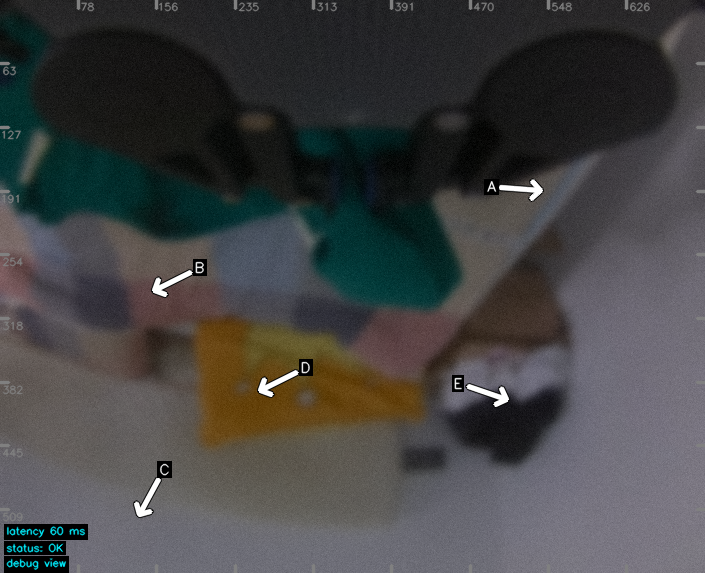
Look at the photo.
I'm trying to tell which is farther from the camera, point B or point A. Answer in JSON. {"estimate": "point B"}
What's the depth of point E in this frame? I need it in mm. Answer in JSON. {"estimate_mm": 889}
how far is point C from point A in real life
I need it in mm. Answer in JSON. {"estimate_mm": 1293}
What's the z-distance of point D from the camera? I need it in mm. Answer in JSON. {"estimate_mm": 803}
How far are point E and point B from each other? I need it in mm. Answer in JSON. {"estimate_mm": 989}
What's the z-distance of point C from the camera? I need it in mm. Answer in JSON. {"estimate_mm": 699}
